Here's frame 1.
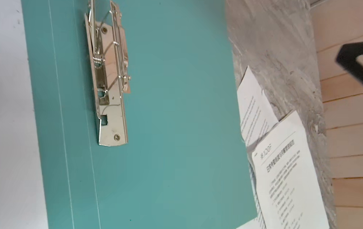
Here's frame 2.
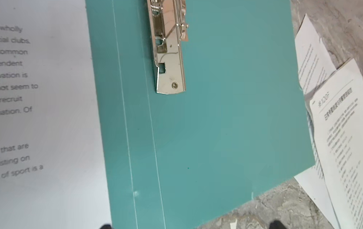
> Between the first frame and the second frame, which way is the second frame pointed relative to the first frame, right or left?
left
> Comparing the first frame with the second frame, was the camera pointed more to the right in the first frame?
yes
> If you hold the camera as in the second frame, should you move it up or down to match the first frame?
up
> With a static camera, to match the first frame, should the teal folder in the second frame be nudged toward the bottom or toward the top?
toward the bottom
